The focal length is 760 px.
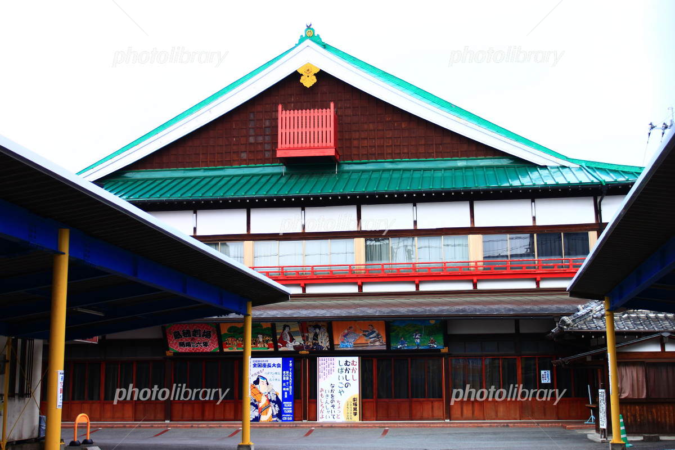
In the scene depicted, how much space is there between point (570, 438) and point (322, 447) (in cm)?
701

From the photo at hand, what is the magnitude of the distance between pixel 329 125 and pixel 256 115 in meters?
3.36

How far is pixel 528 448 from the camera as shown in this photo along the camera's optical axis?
64.3ft

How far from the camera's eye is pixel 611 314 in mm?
18984

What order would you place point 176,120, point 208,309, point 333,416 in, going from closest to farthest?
point 208,309 < point 333,416 < point 176,120

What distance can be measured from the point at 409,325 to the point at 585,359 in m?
6.32

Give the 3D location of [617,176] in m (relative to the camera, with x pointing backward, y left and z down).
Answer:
(-27.33, -10.07, -1.73)

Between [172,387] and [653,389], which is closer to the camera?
[653,389]

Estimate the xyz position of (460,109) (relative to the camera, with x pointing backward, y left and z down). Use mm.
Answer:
(-32031, -5174, -4866)

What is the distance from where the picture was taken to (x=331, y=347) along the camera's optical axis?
27219mm

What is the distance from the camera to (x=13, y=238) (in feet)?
32.8

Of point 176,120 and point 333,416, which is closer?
point 333,416

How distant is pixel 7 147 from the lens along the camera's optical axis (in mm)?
8305

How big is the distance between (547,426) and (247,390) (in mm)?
10941

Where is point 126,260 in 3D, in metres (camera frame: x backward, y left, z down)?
(-13.20, 3.67, 0.62)

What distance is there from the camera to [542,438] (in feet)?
70.9

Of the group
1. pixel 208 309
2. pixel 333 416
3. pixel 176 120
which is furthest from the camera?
pixel 176 120

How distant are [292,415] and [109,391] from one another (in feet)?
23.3

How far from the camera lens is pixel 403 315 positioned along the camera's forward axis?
25.3 meters

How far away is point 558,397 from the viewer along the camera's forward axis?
86.2ft

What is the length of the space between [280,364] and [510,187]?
408 inches

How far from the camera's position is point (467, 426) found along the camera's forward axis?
25422 millimetres

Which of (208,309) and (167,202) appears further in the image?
(167,202)
